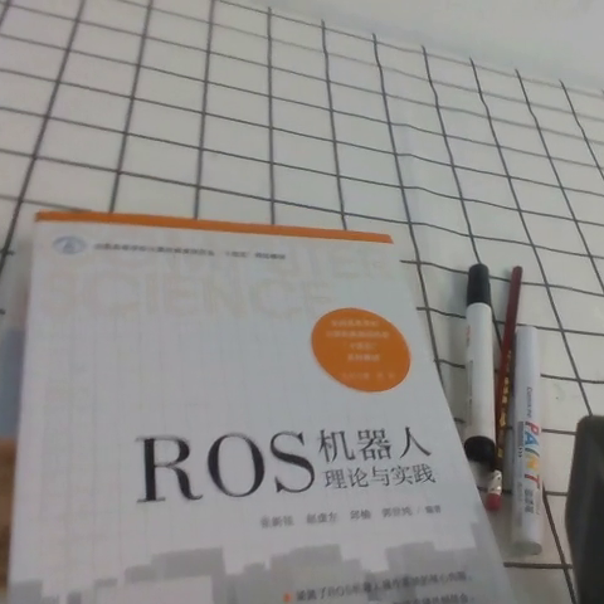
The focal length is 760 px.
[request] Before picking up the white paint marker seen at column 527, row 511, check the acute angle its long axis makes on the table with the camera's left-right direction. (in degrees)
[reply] 78°.
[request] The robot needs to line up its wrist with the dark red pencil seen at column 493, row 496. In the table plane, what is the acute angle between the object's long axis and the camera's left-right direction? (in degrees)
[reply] 75°.
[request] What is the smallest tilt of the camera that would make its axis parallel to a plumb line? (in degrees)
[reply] 45°.
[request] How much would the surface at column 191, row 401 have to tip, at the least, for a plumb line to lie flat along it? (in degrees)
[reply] 89°.
